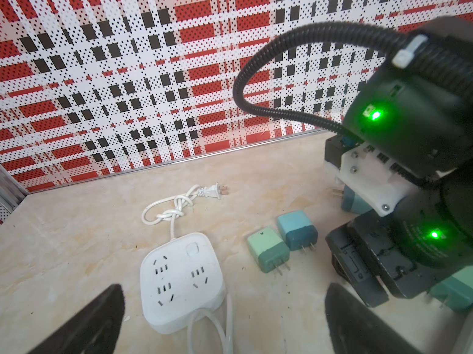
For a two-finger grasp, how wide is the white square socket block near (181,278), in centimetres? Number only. 9.7
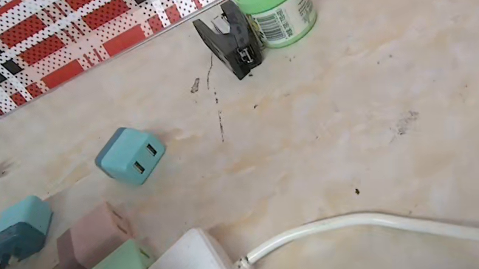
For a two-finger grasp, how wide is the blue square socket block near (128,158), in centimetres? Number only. 4.8
